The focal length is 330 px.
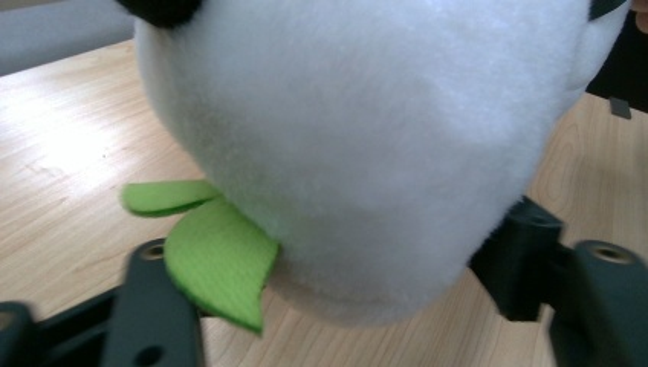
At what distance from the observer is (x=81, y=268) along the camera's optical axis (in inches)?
7.47

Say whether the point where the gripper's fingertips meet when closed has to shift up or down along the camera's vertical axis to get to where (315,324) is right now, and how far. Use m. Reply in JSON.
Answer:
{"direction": "down", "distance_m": 0.072}

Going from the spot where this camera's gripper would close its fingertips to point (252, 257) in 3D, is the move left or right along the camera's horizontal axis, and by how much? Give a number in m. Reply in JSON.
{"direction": "left", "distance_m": 0.025}

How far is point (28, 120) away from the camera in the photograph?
0.273 metres

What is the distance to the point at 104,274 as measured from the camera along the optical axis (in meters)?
0.189

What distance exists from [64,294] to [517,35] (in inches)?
9.07

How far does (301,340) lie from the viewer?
17.6 centimetres

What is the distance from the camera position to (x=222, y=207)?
0.081m

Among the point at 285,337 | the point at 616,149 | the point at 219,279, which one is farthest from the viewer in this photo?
the point at 616,149

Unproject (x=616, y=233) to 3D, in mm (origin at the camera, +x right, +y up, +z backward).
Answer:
(234, -40, -261)

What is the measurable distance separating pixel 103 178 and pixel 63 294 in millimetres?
89

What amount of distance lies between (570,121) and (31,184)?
0.513m

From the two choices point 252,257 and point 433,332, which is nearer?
point 252,257

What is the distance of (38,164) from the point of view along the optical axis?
240 millimetres

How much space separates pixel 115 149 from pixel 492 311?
29.5 centimetres

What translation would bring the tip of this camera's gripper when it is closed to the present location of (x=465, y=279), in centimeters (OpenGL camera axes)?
(8.3, -5.6, -10.3)

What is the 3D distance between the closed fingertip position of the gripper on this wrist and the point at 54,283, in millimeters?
181

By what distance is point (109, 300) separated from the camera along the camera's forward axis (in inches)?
2.63

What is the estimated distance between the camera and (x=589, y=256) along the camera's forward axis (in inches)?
2.48

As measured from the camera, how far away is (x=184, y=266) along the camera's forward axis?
0.064 metres

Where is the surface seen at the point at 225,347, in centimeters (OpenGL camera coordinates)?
(-5.0, -8.5, -16.9)

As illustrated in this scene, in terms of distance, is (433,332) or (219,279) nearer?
(219,279)

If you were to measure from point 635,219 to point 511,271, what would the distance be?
0.992 ft

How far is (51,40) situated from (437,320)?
6.583ft

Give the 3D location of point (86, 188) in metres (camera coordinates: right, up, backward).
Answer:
(-0.165, -0.004, -0.230)

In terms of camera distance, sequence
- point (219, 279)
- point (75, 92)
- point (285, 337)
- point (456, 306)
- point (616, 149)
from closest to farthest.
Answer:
point (219, 279) → point (285, 337) → point (456, 306) → point (75, 92) → point (616, 149)
